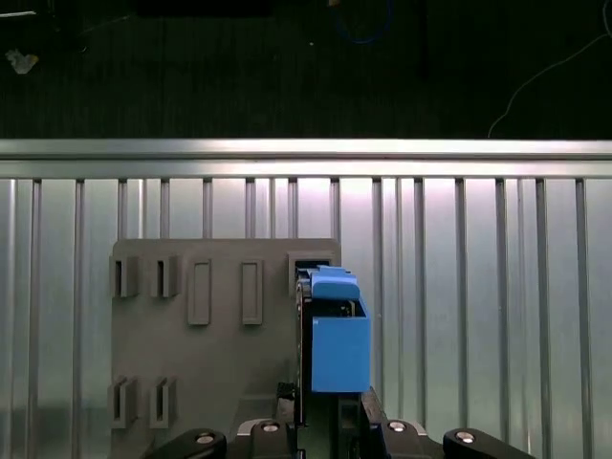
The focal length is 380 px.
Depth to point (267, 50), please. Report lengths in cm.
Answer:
I'd say 117.9 cm.
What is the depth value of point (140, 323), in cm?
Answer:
Close to 33.8 cm.
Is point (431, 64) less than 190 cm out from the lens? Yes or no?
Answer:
Yes
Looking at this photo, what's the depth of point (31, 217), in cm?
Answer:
Roughly 34.6 cm.
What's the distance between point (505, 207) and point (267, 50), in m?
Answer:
Around 1.034 m.
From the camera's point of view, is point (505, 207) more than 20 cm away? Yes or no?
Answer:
Yes
